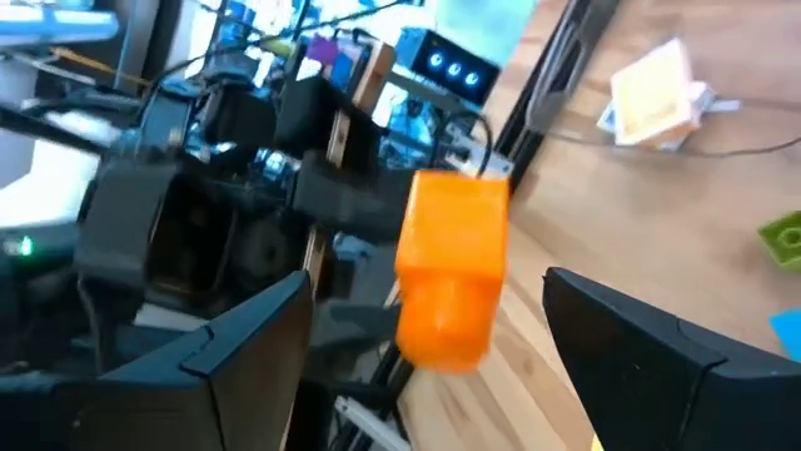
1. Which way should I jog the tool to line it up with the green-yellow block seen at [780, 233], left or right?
Right
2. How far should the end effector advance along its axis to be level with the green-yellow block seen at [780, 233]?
167 millimeters
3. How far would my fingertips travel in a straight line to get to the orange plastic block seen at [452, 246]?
17 millimeters
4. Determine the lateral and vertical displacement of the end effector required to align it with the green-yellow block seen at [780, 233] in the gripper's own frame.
Right: 258 millimeters, down: 51 millimeters
